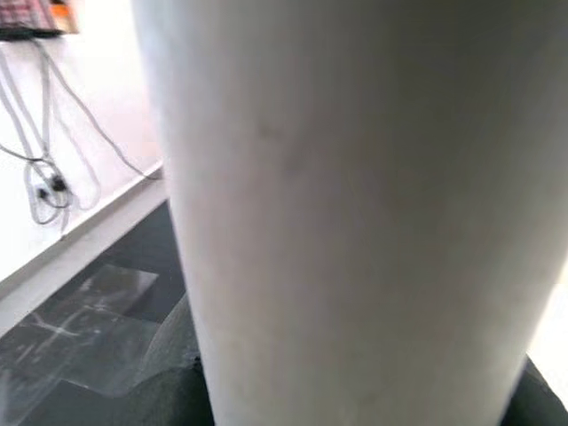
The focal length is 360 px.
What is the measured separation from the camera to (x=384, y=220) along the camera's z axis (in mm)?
43

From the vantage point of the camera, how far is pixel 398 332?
0.165 ft

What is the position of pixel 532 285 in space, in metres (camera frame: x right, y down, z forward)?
(0.036, 0.011, 0.052)

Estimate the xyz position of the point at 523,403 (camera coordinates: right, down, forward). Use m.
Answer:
(0.041, 0.033, 0.061)

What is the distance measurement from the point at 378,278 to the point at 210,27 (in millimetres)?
36

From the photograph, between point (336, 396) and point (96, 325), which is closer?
point (336, 396)

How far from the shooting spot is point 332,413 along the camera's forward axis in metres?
0.058

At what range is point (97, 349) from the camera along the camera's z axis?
233mm

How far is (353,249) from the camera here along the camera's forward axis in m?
0.045

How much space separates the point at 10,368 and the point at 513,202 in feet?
0.936

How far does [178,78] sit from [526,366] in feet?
0.243

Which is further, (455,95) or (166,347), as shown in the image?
(166,347)

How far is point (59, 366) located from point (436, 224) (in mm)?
258

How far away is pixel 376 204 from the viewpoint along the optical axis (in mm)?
42

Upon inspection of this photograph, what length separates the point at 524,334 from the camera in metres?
0.057

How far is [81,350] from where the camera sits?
23.3 cm

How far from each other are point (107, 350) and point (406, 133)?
252mm

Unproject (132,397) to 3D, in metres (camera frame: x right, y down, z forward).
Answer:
(-0.026, 0.031, 0.060)

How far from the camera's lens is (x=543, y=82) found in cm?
3.9

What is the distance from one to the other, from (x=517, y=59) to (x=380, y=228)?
23 millimetres

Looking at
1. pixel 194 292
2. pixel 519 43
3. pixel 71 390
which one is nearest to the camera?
pixel 519 43

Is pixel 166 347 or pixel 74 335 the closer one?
pixel 166 347

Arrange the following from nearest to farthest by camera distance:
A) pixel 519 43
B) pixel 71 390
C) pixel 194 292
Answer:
pixel 519 43, pixel 194 292, pixel 71 390
